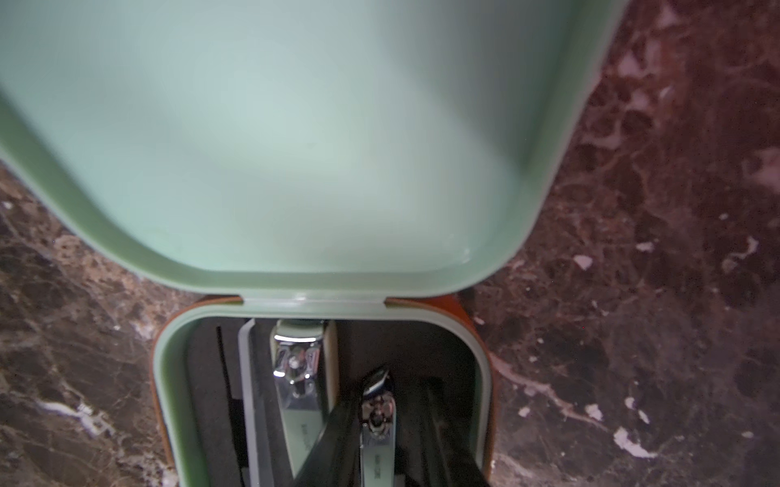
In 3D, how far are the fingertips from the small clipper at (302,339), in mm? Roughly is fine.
40mm
